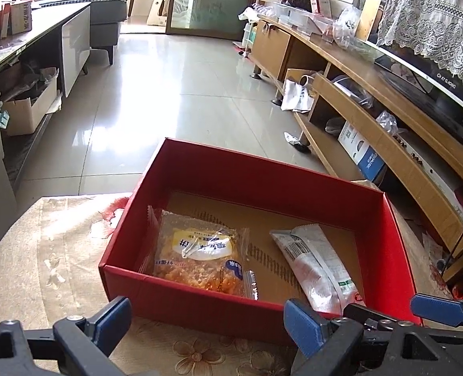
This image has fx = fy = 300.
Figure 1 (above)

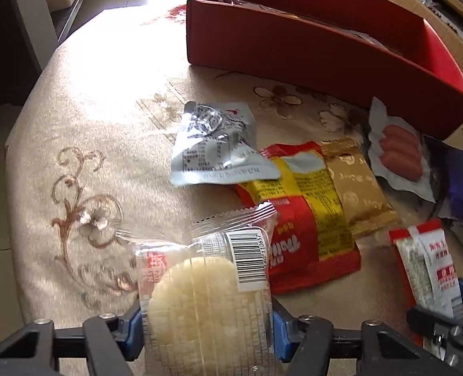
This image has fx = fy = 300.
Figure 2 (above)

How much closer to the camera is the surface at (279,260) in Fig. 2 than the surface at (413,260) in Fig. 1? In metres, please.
0.195
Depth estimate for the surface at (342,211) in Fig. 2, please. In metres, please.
0.173
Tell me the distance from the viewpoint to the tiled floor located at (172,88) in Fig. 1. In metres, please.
1.285
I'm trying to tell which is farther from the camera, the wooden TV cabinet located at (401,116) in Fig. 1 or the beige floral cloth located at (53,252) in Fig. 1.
wooden TV cabinet
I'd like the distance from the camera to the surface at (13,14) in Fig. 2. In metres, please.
0.278
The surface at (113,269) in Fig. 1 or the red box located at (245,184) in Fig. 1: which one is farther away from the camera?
red box located at (245,184) in Fig. 1
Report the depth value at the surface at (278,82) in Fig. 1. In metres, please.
1.258
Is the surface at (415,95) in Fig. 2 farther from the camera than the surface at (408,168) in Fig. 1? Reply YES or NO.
NO
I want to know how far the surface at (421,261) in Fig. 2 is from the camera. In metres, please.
0.159
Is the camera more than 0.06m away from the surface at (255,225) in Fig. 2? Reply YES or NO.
YES
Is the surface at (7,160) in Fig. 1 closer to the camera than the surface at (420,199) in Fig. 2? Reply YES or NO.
NO
